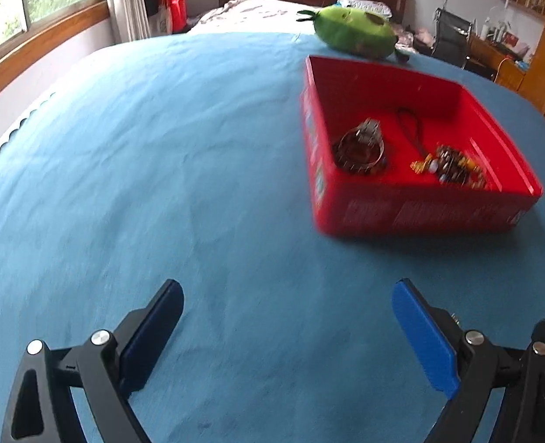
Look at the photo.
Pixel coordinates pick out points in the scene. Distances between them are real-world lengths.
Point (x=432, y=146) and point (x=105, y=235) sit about 0.391 m from each other.
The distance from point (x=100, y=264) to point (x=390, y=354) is 0.241 m.
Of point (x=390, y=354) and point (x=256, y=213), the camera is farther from point (x=256, y=213).
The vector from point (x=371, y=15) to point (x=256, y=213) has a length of 0.508 m.
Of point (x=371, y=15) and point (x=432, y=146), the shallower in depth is point (x=432, y=146).
